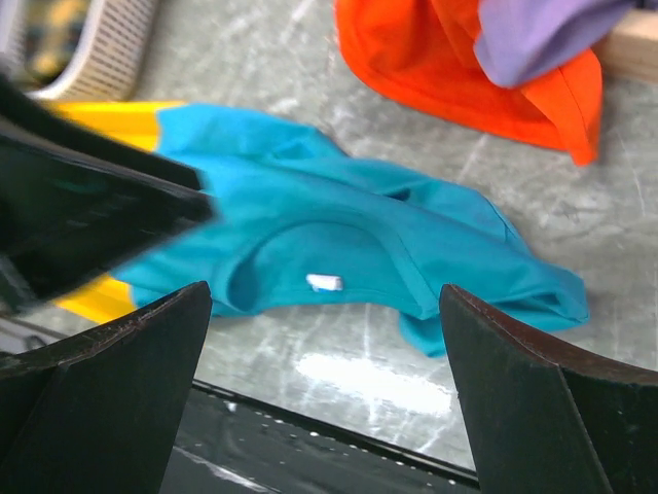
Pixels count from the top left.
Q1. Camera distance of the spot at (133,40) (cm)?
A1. 54.0

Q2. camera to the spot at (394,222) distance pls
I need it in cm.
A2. 29.5

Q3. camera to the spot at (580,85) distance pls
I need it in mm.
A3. 263

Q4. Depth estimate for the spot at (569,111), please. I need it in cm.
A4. 26.5

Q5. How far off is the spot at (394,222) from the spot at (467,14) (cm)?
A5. 16.1

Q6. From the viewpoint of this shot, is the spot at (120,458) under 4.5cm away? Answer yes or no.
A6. no

